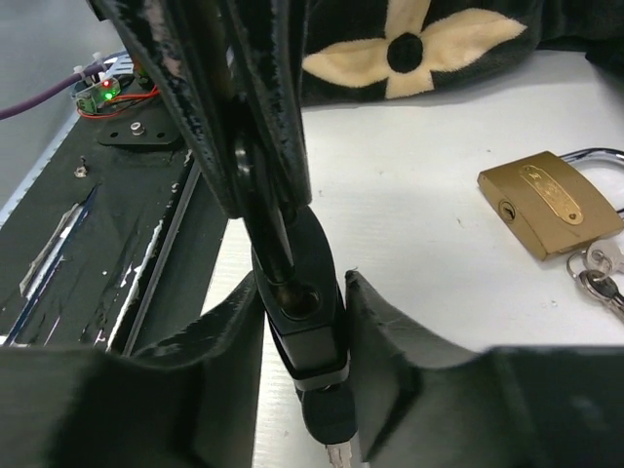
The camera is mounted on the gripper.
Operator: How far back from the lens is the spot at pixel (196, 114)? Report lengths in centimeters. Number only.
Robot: 6.9
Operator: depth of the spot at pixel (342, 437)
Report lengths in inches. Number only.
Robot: 5.5
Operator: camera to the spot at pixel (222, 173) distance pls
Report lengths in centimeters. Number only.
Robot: 7.9
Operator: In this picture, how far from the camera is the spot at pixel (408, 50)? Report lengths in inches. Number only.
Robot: 11.3
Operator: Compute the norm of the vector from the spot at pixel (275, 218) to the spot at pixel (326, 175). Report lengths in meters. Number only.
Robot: 0.187
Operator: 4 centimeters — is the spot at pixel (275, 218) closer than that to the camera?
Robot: no
